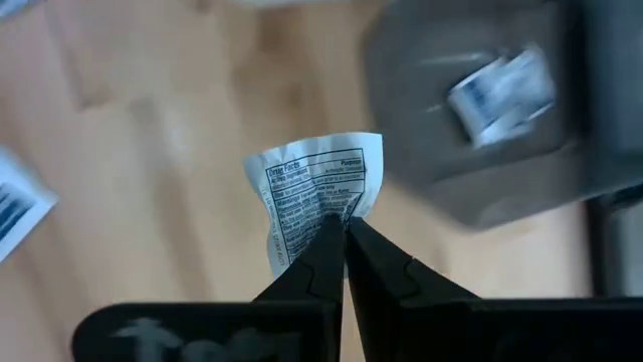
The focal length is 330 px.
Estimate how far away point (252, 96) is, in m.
0.213
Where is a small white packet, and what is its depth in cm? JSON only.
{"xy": [315, 176], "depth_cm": 12.2}
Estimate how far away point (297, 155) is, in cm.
12.3
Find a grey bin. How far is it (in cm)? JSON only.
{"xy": [436, 39], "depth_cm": 23.9}
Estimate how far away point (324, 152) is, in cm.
12.3
